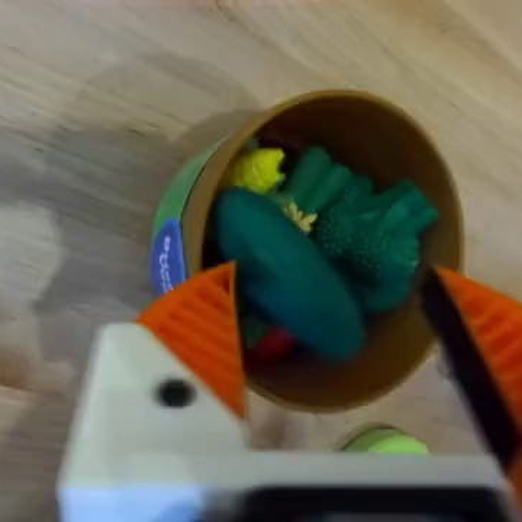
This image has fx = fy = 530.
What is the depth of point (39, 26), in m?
0.260
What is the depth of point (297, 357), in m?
0.264
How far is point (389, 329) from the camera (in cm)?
26.4
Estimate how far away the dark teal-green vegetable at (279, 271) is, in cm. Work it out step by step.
Real size ≈ 8.5 cm
Edges: (219, 202), (351, 355)
Size in pixels = sqrt((351 - 219)^2 + (355 - 202)^2) = 202 px
Depth = focal length * real size / size in pixels = 530 * 8.5 / 202 = 22.3 cm
